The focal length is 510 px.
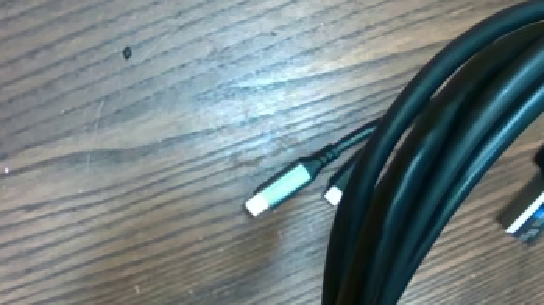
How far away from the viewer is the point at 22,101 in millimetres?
209

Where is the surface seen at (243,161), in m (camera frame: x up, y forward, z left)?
(-0.004, 0.215, 0.011)

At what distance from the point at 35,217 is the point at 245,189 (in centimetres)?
7.8

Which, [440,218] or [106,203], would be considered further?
[106,203]

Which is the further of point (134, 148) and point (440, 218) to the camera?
point (134, 148)

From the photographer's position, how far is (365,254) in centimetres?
7.7

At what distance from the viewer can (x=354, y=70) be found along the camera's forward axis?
0.732 ft

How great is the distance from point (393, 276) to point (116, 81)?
6.49 inches

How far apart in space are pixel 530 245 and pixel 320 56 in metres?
0.13

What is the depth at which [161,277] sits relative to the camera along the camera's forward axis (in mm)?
207

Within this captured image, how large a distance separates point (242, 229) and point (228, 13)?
90mm

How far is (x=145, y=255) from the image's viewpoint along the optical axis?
0.681ft

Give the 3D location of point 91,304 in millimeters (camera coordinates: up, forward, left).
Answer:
(-58, 204, 67)

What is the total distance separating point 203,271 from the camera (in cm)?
20.9

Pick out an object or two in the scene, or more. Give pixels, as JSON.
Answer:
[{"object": "cables", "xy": [513, 95]}]

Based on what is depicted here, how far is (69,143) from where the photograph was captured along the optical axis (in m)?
0.21

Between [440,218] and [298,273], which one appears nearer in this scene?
[440,218]

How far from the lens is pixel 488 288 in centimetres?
22.0
